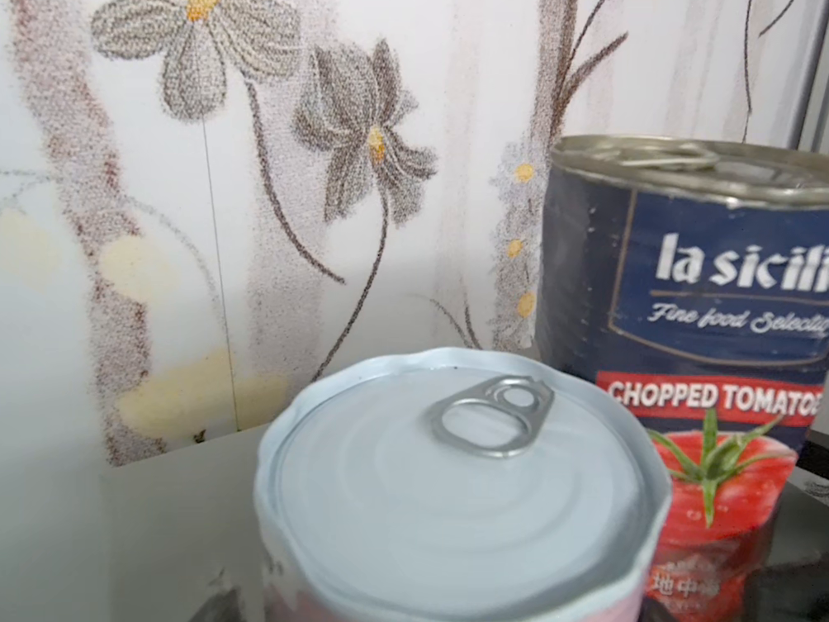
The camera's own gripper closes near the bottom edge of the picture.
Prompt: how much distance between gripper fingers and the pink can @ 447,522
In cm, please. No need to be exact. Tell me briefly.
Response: The pink can @ 447,522 lies roughly 2 cm from the fingertips.

